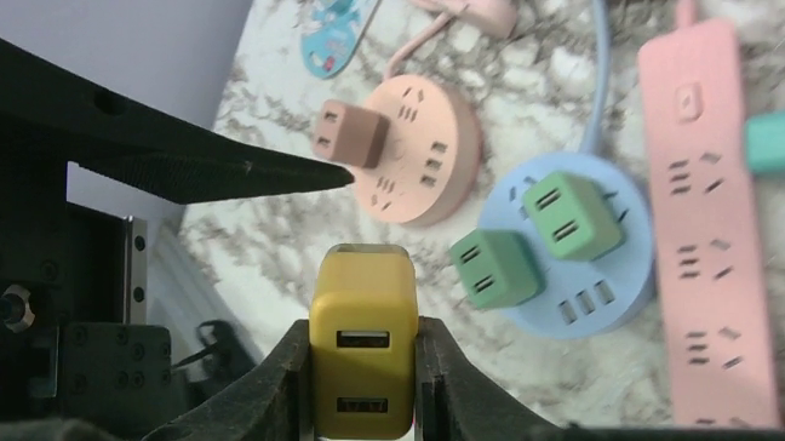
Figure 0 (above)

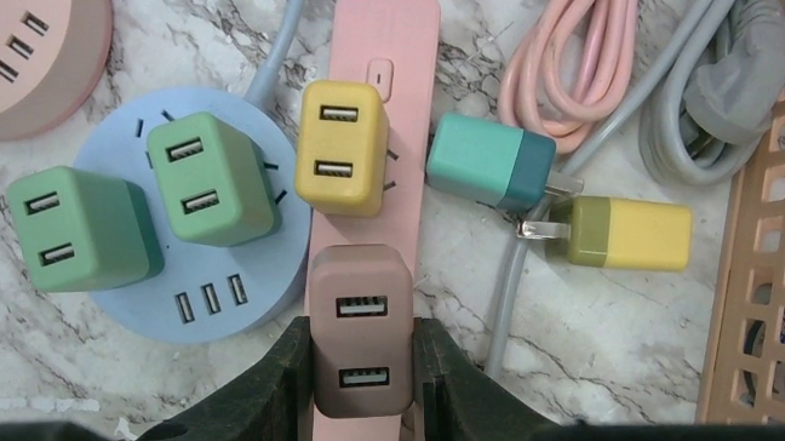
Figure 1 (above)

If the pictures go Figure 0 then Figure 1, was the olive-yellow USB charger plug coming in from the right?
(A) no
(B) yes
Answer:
(A) no
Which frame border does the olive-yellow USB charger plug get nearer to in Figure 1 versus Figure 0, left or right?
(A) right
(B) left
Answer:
(A) right
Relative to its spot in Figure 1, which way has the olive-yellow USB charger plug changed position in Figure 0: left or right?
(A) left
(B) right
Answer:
(A) left
